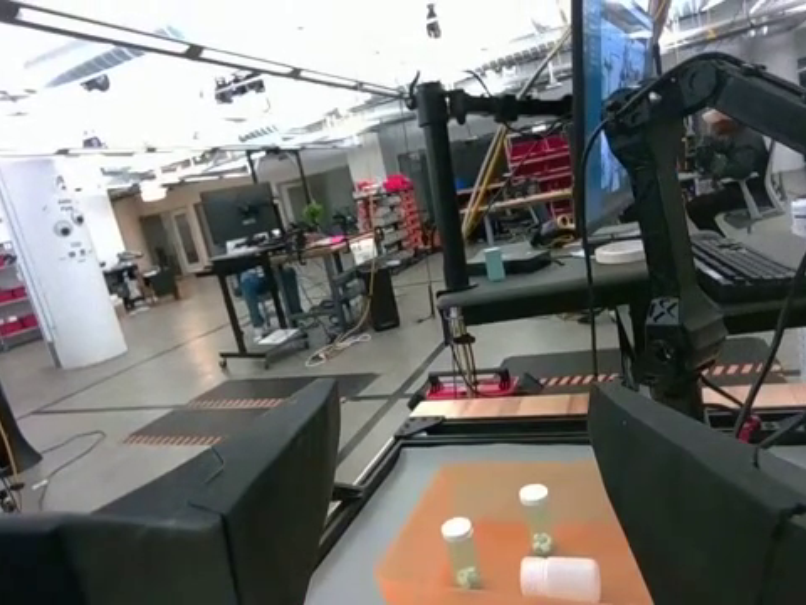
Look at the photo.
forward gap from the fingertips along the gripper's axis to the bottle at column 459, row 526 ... 0.288 m.
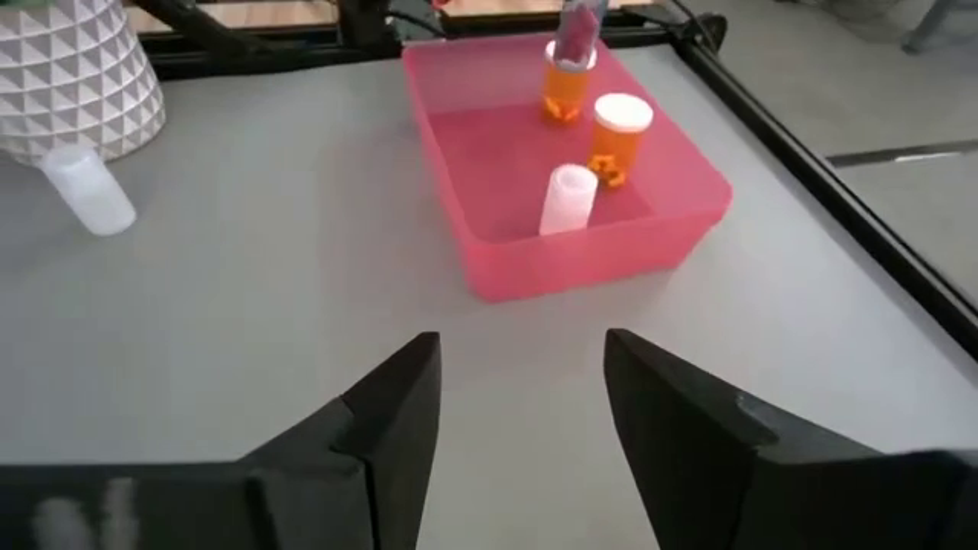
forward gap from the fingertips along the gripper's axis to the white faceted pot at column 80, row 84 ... 0.297 m.
